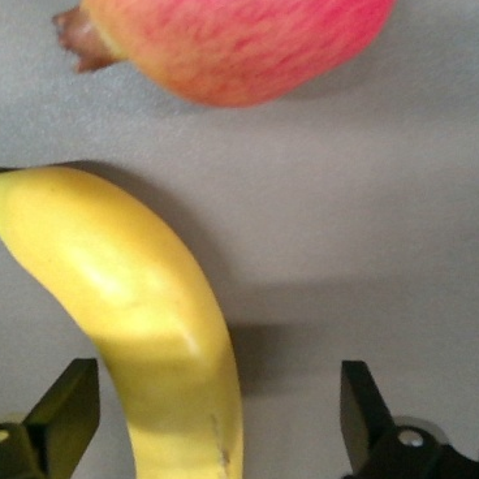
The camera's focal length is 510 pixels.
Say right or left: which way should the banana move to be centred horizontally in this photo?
right

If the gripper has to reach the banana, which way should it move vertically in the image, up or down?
up

